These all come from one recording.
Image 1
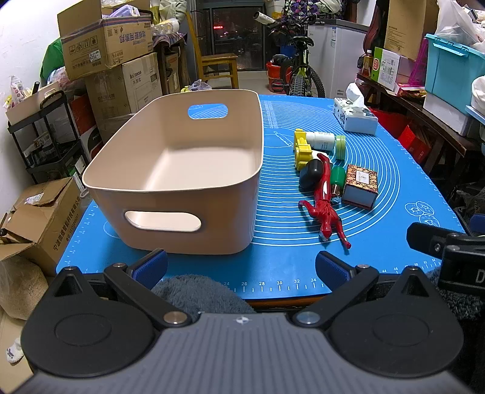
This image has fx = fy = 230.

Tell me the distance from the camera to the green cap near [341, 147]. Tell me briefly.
Its depth is about 39cm.
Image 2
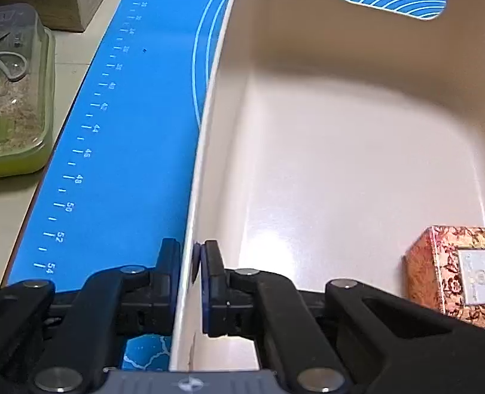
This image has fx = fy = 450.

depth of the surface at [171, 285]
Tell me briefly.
Roughly 11cm from the viewpoint.
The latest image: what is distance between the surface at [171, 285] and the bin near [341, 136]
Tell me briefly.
Looks like 21cm.
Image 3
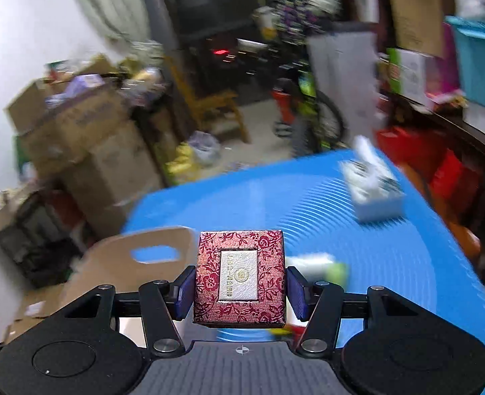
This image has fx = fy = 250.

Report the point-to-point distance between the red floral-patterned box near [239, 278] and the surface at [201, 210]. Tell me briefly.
46cm or so.
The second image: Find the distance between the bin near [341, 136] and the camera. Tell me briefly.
30cm, roughly.
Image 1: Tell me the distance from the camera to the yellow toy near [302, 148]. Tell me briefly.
37cm, roughly.
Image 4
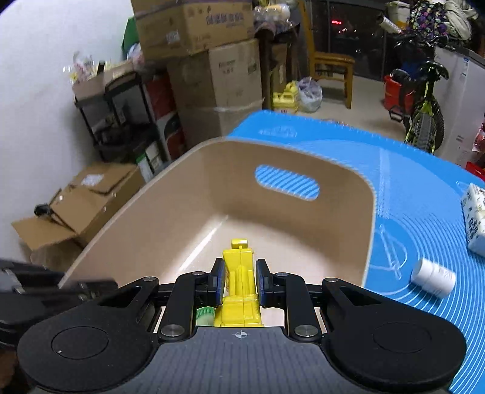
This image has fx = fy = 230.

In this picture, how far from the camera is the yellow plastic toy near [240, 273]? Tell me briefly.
It's 12cm away.
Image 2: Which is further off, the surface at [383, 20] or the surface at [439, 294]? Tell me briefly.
That would be the surface at [383, 20].
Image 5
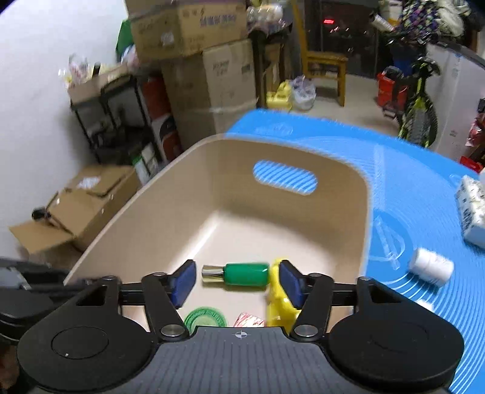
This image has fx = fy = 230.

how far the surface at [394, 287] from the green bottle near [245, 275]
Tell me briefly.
Approximately 19cm.
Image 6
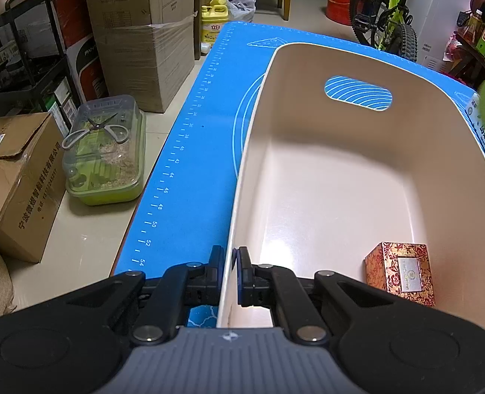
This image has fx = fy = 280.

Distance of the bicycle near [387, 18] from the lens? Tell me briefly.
About 81cm from the camera.
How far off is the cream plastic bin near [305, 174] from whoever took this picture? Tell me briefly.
The cream plastic bin near [305, 174] sits about 30cm away.
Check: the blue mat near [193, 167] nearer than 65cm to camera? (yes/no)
Yes
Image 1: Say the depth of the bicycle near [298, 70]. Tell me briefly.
106cm or so.
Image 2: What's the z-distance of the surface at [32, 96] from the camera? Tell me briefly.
Roughly 68cm from the viewpoint.
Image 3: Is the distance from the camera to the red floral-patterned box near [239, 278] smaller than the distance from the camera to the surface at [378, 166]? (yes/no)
Yes
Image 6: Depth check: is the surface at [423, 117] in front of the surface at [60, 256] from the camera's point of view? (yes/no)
Yes
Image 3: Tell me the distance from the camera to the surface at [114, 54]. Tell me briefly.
Estimated at 159cm.
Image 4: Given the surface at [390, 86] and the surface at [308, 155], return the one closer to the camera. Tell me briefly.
The surface at [308, 155] is nearer the lens.
